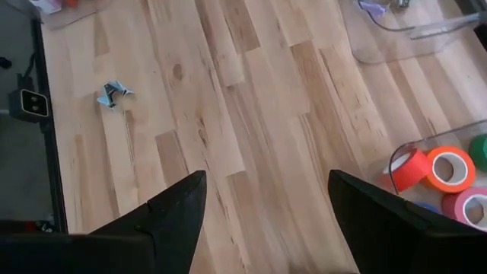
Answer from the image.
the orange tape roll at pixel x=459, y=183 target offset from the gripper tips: 26.6 cm right, 11.3 cm down, 18.3 cm forward.
